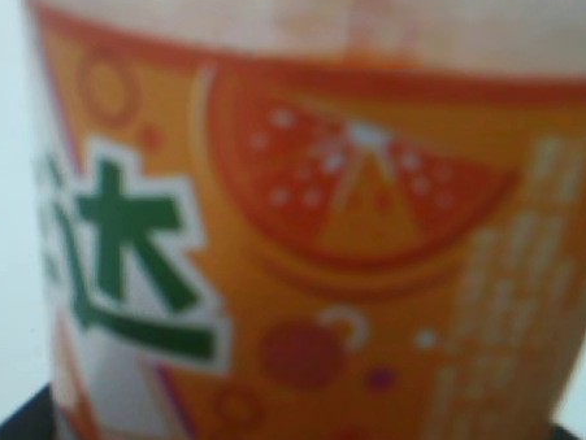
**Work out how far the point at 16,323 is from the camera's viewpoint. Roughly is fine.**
25 centimetres

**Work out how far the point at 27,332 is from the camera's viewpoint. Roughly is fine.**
25 centimetres

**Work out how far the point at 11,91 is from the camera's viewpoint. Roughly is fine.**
44 centimetres

